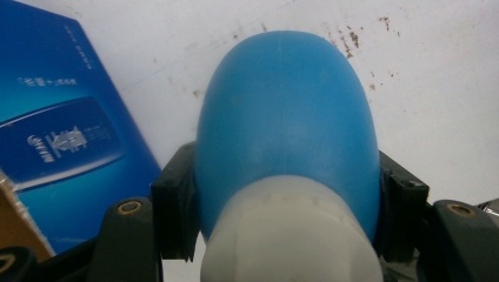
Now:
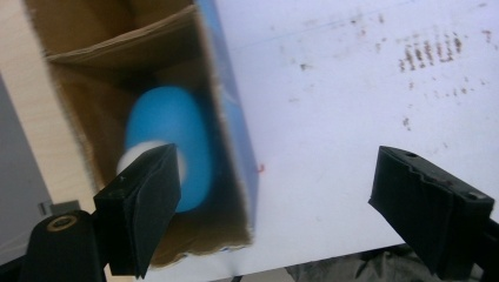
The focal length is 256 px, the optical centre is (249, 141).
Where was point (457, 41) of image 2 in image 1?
[353, 35]
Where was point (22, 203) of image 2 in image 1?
hidden
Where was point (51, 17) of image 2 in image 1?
out of view
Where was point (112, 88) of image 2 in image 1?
out of view
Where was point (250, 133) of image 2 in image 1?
[162, 167]
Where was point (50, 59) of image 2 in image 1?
out of view
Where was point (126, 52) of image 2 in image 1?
out of view
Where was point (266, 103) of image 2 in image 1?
[169, 136]
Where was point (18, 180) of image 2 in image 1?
hidden
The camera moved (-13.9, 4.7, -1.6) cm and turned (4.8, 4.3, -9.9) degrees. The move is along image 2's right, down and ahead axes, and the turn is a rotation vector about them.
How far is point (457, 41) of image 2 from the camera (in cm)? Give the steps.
In image 1: (353, 35)
Lens distortion: small
Corrected for the turn = (353, 35) rotated by (-4.8, -4.3, 9.9) degrees = (343, 78)
Shift in x = 343 − 457 = -114 px
Pixels from centre = 343 − 249 = 94 px
Depth = (focal length × move right − pixels from centre × move ahead) ÷ shift = (256 × (-13.9) − 94 × (-1.6)) ÷ (-114) = (-3558.4 − (-150.4)) ÷ (-114) = -3408 ÷ (-114) = 29.9 cm
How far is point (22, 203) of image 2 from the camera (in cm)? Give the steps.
In image 1: hidden, so can't triangulate
Depth ≈ 105.9 cm
